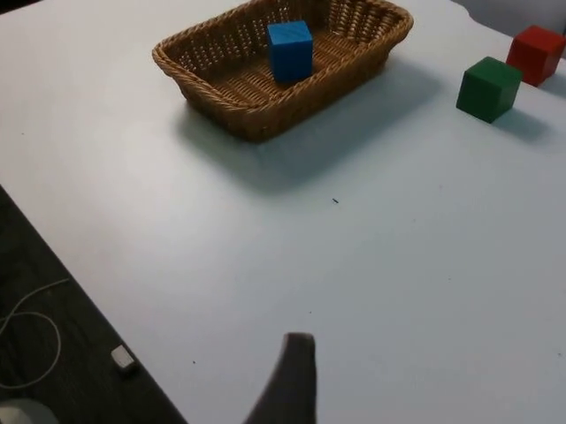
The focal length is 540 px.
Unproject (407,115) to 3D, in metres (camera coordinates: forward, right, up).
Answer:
(0.659, 0.152, 0.137)

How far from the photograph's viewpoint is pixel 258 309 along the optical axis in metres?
0.47

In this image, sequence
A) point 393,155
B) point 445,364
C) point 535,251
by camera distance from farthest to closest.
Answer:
point 393,155
point 535,251
point 445,364

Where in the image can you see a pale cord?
(36, 314)

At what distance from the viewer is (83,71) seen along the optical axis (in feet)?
2.42

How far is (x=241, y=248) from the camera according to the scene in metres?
0.52

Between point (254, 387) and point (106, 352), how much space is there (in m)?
1.02

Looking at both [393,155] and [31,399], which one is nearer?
[393,155]

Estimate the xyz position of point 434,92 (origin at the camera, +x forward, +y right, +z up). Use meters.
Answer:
(0.692, 0.195, 0.173)

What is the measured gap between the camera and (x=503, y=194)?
56.2 cm

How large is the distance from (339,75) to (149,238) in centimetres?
28.7

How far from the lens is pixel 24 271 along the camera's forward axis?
4.963 feet

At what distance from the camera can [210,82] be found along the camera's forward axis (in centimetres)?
69.9

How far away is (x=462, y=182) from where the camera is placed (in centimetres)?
57.6

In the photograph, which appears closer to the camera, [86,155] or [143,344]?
[143,344]

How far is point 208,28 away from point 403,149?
29.3cm

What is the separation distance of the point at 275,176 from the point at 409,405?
28.1cm

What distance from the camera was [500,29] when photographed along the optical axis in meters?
0.87
